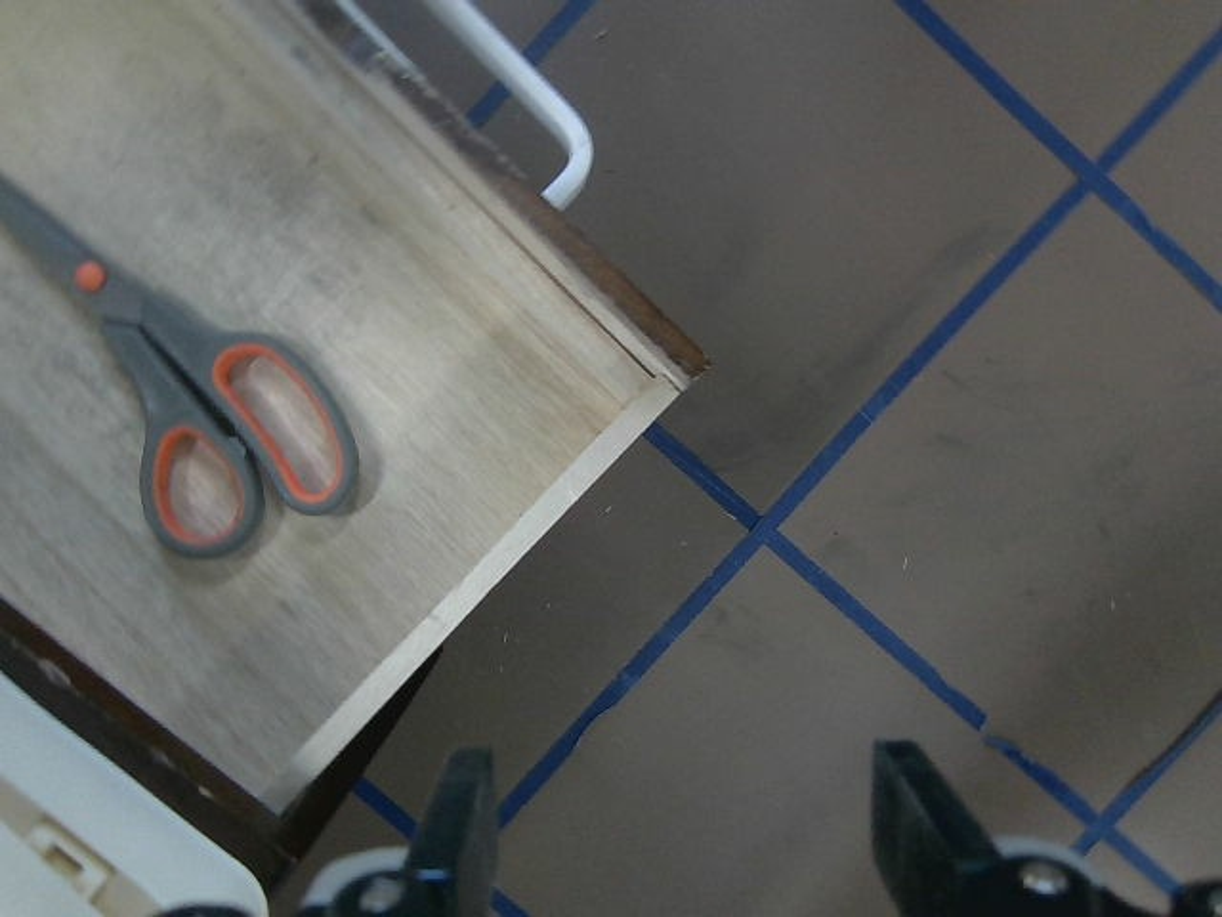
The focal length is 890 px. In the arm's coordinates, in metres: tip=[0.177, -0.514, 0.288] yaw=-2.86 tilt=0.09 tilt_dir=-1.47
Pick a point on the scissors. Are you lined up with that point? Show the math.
Scissors: at (226, 396)
Going straight down, the gripper lands at: (635, 564)
Offset right in the picture ≈ -0.147 m
Offset up in the picture ≈ 0.081 m
Picture right, in the arm's axes = (cos(yaw), sin(yaw)) = (cos(-2.86), sin(-2.86)) = (-0.961, -0.278)
Picture up, in the arm's axes = (-sin(yaw), cos(yaw)) = (0.278, -0.961)
Move = offset right × picture right + offset up × picture up = -0.147 × (-0.961, -0.278) + 0.081 × (0.278, -0.961) = (0.164, -0.037) m
Target = tip + move = (0.177, -0.514) + (0.164, -0.037) = (0.341, -0.551) m
Length of the move = √(0.164² + (-0.037)²) = 0.168 m
Lined up (within 0.02 m)? 0.168 ≥ 0.02, so no
